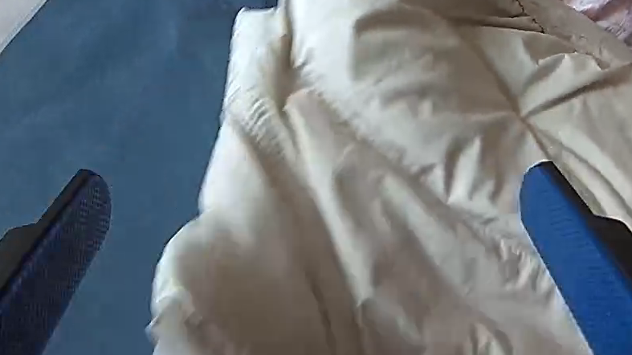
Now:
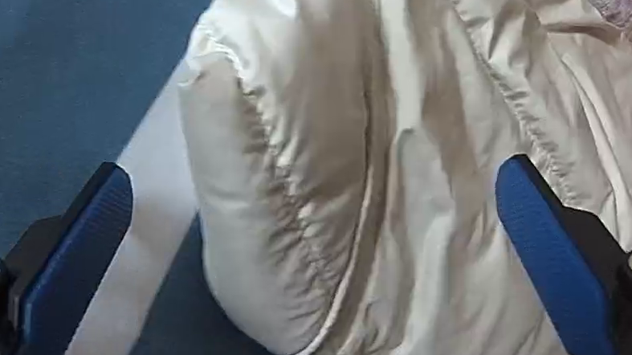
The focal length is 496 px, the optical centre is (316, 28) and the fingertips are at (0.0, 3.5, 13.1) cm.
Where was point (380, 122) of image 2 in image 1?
[336, 301]
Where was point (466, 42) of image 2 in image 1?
[416, 196]
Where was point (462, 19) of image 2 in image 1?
[409, 173]
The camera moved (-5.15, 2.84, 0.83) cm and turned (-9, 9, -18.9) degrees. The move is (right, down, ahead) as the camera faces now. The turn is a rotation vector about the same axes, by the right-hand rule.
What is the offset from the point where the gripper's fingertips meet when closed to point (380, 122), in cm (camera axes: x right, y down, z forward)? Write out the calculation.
In image 1: (336, 301)
Lens distortion: large, but it has little effect on this depth
Without the rotation = (336, 301) rotated by (9, -9, 18.9) degrees = (187, 192)
Shift in x = 187 - 380 = -193 px
Pixels from centre = 187 - 316 = -129 px
Depth = (focal length · move right - pixels from centre · move ahead) / shift = (496 · (-5.15) - (-129) · 0.83) / (-193) = (-2554.4 - (-107.07)) / (-193) = -2447.33 / (-193) = 12.7 cm
Right of the camera = (x - centre x) · depth / focal length = (380 - 316) · 12.7 / 496 = 1.6 cm
Down from the camera = (y - centre y) · depth / focal length = (122 - 28) · 12.7 / 496 = 2.4 cm
Offset = (right, down, depth) - fingertips = (1.6, 2.4, 12.7) - (0.0, 3.5, 13.1) = (1.6, -1.1, -0.4) cm
Would the fingertips close on that exact spot? maybe
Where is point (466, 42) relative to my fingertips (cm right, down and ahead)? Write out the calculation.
In image 1: (416, 196)
Lens distortion: small
Without the rotation = (416, 196) rotated by (9, -9, 18.9) degrees = (292, 122)
Shift in x = 292 - 466 = -174 px
Pixels from centre = 292 - 316 = -24 px
Depth = (focal length · move right - pixels from centre · move ahead) / shift = (496 · (-5.15) - (-24) · 0.83) / (-174) = (-2554.4 - (-19.92)) / (-174) = -2534.48 / (-174) = 14.6 cm
Right of the camera = (x - centre x) · depth / focal length = (466 - 316) · 14.6 / 496 = 4.4 cm
Down from the camera = (y - centre y) · depth / focal length = (42 - 28) · 14.6 / 496 = 0.4 cm
Offset = (right, down, depth) - fingertips = (4.4, 0.4, 14.6) - (0.0, 3.5, 13.1) = (4.4, -3.1, 1.5) cm
Would the fingertips close on that exact spot? no
